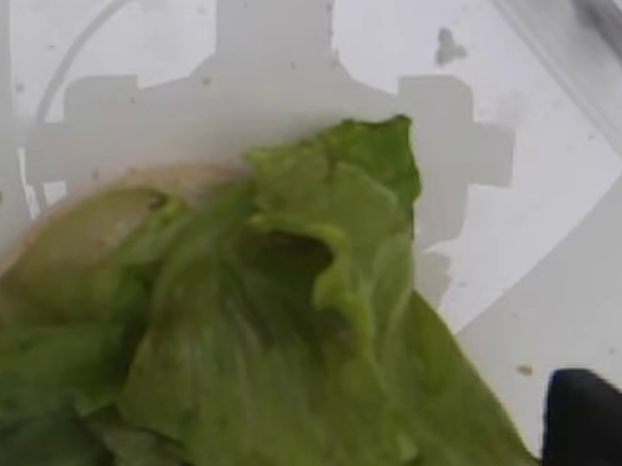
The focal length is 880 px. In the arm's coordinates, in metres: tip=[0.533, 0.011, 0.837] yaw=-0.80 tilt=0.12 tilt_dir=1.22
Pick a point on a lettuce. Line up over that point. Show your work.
Lettuce: pixel (249, 349)
Where the gripper would land: (257, 373)
Offset right in the image ≈ -0.001 m
Offset up in the image ≈ 0.004 m
Image right, in the arm's axes = (cos(yaw), sin(yaw)) = (cos(-0.80), sin(-0.80)) = (0.697, -0.717)
Image up, in the arm's axes = (-sin(yaw), cos(yaw)) = (0.717, 0.697)
Move = offset right · image right + offset up · image up = -0.001 · (0.697, -0.717) + 0.004 · (0.717, 0.697) = (0.002, 0.004) m
New position = tip + move = (0.533, 0.011) + (0.002, 0.004) = (0.535, 0.015) m
Distance to move = √(0.002² + 0.004²) = 0.004 m
Lined up already (within 0.02 m)? 0.004 < 0.02, so yes
